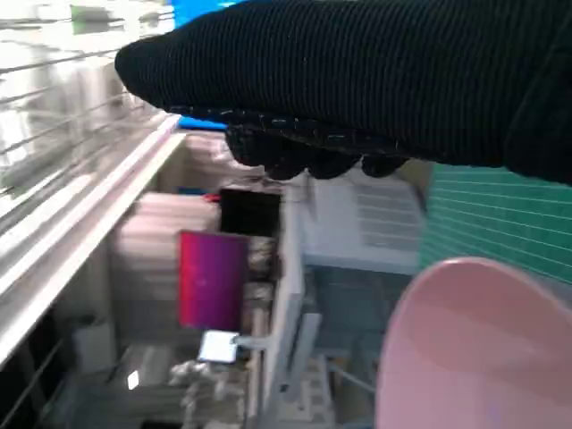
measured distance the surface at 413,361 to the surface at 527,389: 7 cm.
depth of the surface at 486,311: 20 cm.
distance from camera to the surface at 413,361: 25 cm.
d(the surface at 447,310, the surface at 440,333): 2 cm.
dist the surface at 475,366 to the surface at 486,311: 5 cm.
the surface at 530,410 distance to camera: 20 cm.
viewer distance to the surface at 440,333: 23 cm.
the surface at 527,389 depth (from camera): 20 cm.
